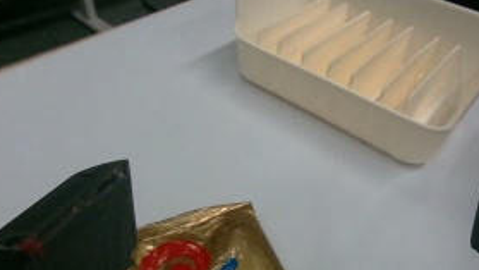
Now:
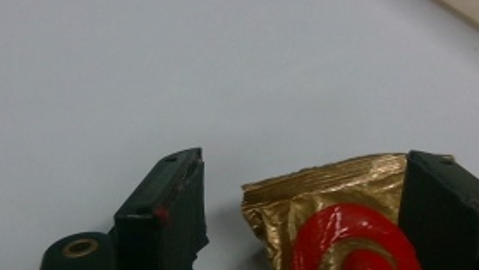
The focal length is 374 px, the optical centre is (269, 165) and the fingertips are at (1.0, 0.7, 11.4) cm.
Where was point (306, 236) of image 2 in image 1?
[147, 262]
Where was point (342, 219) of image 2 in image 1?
[168, 249]
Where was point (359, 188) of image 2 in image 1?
[184, 230]
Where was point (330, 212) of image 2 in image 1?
[162, 246]
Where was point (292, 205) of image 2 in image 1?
[141, 245]
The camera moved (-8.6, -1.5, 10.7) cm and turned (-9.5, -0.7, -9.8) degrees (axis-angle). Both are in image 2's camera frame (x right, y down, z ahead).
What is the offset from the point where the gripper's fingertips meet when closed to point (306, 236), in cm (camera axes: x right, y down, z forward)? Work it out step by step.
Same point in image 1: (147, 262)
Lens distortion: small
Corrected for the turn = (147, 262) rotated by (9.5, 0.7, 9.8) degrees = (146, 177)
Parallax in x = 146 - 306 = -160 px
Pixels from centre = 146 - 269 = -123 px
Depth = (focal length * move right - pixels from centre * move ahead) / parallax = (374 * (-8.6) - (-123) * 10.7) / (-160) = (-3216.4 - (-1316.1)) / (-160) = -1900.3 / (-160) = 11.9 cm
Right of the camera = (x - centre x) * depth / focal length = (306 - 269) * 11.9 / 374 = 1.2 cm
Down from the camera = (y - centre y) * depth / focal length = (236 - 165) * 11.9 / 374 = 2.3 cm
Offset = (right, down, depth) - fingertips = (1.2, 2.3, 11.9) - (1.0, 0.7, 11.4) = (0.2, 1.6, 0.5) cm
If I closed now, would that point be between the fingertips? maybe
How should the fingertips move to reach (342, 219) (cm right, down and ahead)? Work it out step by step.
Same point in image 1: (168, 249)
Lens distortion: small
Corrected for the turn = (168, 249) rotated by (9.5, 0.7, 9.8) degrees = (167, 168)
Parallax in x = 167 - 342 = -175 px
Pixels from centre = 167 - 269 = -102 px
Depth = (focal length * move right - pixels from centre * move ahead) / parallax = (374 * (-8.6) - (-102) * 10.7) / (-175) = (-3216.4 - (-1091.4)) / (-175) = -2125 / (-175) = 12.1 cm
Right of the camera = (x - centre x) * depth / focal length = (342 - 269) * 12.1 / 374 = 2.4 cm
Down from the camera = (y - centre y) * depth / focal length = (219 - 165) * 12.1 / 374 = 1.7 cm
Offset = (right, down, depth) - fingertips = (2.4, 1.7, 12.1) - (1.0, 0.7, 11.4) = (1.4, 1.0, 0.7) cm
If I closed now, would that point be between the fingertips? maybe
